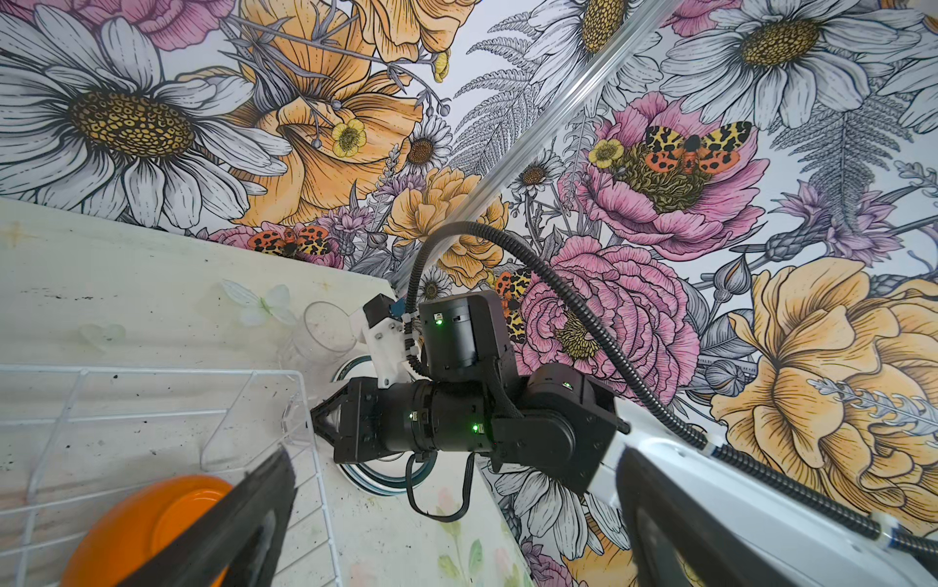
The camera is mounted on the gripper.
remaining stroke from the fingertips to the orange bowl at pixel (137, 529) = 74 mm
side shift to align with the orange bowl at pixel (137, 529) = left 220 mm
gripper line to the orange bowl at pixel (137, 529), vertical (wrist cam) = down 158 mm
